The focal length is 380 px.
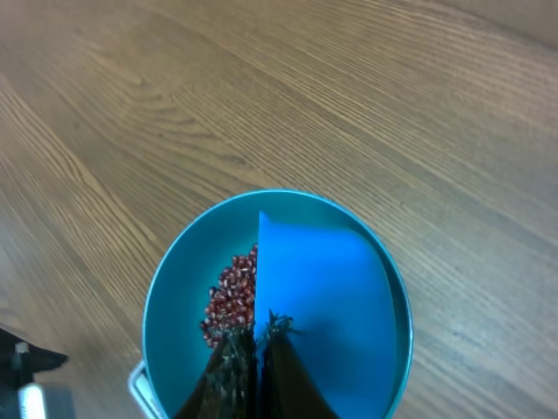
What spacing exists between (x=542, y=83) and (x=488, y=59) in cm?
5.0

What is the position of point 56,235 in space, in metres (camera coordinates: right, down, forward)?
(-0.248, 0.029, 0.410)

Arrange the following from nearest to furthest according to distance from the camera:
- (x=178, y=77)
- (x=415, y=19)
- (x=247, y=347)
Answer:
(x=247, y=347), (x=415, y=19), (x=178, y=77)

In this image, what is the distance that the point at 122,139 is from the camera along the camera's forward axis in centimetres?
43.1

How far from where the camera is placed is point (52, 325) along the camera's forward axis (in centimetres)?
37.6

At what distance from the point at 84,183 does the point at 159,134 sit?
4.12 inches

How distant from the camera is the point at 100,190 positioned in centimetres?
41.5

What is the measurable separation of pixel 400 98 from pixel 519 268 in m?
0.181

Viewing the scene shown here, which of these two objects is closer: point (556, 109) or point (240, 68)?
point (556, 109)

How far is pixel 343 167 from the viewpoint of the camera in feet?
1.171

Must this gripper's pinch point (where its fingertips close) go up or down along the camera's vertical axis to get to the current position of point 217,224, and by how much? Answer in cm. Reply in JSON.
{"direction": "up", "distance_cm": 2.4}

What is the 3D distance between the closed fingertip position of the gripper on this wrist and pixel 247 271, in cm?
19.6

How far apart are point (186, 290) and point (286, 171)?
153 mm

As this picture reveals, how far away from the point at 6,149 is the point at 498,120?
56.4 centimetres

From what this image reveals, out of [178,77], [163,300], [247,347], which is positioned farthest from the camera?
[178,77]

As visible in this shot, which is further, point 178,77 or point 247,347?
point 178,77

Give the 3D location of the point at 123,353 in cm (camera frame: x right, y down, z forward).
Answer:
(-14.6, 13.5, 34.8)

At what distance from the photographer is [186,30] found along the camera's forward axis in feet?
1.516

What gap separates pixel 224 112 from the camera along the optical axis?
1.341ft

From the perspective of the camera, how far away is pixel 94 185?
0.419 metres

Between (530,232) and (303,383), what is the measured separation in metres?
0.307

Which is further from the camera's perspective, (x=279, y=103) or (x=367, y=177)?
(x=279, y=103)

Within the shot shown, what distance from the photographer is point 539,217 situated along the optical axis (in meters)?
0.304

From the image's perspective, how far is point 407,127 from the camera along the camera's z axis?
1.161 ft

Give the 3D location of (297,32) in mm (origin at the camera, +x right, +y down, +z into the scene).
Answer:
(20, -198, 420)

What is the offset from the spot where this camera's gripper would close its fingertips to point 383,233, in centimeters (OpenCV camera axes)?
(9.3, -1.4, 23.4)

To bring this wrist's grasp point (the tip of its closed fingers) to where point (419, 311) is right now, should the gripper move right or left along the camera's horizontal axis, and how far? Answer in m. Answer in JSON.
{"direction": "right", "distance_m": 0.115}
